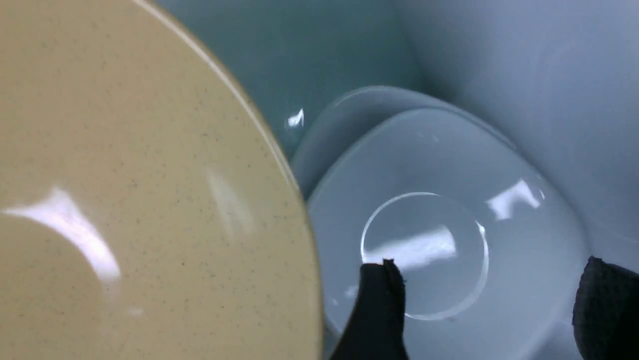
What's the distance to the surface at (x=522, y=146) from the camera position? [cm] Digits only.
22.9
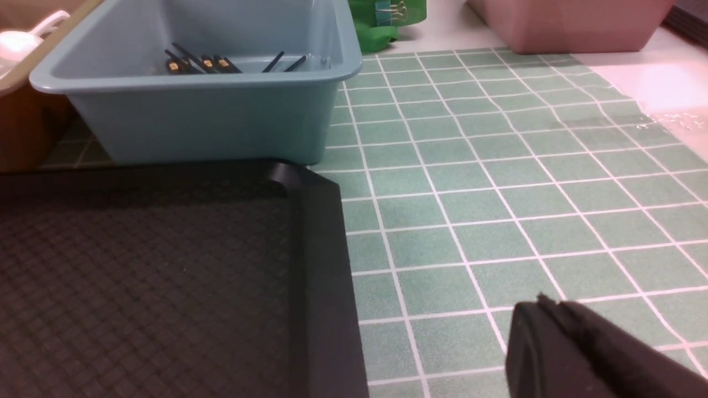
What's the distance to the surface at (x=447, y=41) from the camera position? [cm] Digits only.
64.9
